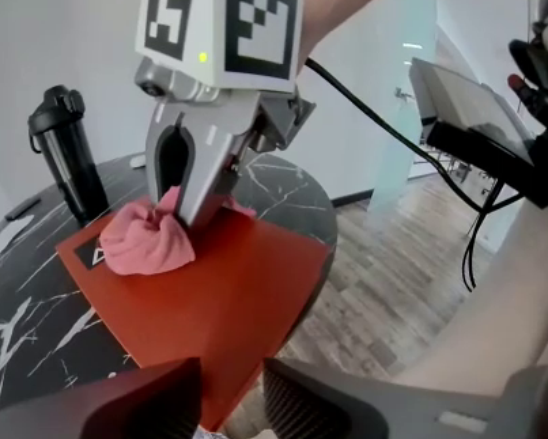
I'd like the distance from the camera to the point at (233, 288). Give it in centimeters.
Answer: 13.9
I'd like the distance from the camera to the point at (290, 80). Give it in centimeters.
Answer: 12.1
I'd like the distance from the camera to the point at (261, 288). Give it in centimeters.
Answer: 14.2
I'd like the distance from the camera to the point at (312, 375). Give it in centimeters.
Answer: 6.9
I'd like the distance from the camera to the point at (211, 426). Give it in centimeters.
Answer: 7.1
I'd like the distance from the camera to the point at (70, 348). Give it in centimeters.
Answer: 9.8
